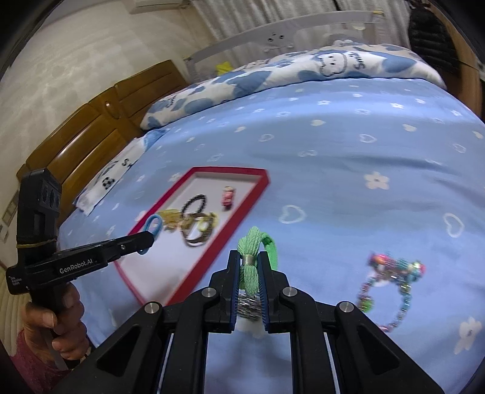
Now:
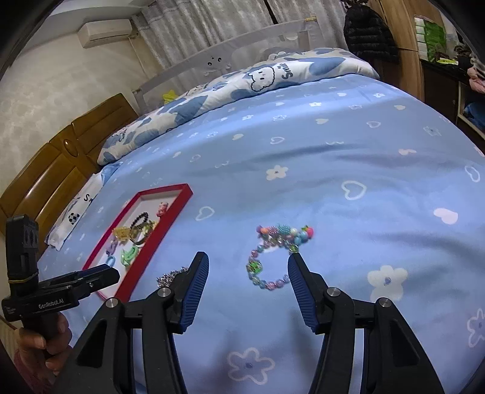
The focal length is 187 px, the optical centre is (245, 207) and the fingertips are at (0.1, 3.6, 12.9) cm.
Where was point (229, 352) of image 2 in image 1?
out of view
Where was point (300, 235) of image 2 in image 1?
[414, 273]
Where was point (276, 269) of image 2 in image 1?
[386, 309]
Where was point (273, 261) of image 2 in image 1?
[384, 299]
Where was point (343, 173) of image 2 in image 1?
[444, 201]
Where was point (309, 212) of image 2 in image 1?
[418, 242]
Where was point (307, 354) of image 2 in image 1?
out of view
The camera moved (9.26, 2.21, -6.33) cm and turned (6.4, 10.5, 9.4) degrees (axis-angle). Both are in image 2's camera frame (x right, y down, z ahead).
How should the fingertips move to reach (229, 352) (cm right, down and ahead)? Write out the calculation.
In image 1: out of view, so can't triangulate
Depth by eye ≈ 14.1 cm
Right of the camera ≈ -1.6 cm
Down from the camera ≈ 14.0 cm
Offset = (right, down, depth) − fingertips = (-1.6, 14.0, 14.1) − (0.1, 3.6, 12.9) = (-1.7, 10.4, 1.2) cm
Between the fingers? no
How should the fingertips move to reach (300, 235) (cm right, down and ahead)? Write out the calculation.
In image 1: (414, 273)
Lens distortion: too large to triangulate
Depth by eye ≈ 20.9 cm
Right of the camera ≈ 6.3 cm
Down from the camera ≈ 3.3 cm
Offset = (right, down, depth) − fingertips = (6.3, 3.3, 20.9) − (0.1, 3.6, 12.9) = (6.2, -0.3, 8.0) cm
Between the fingers? no
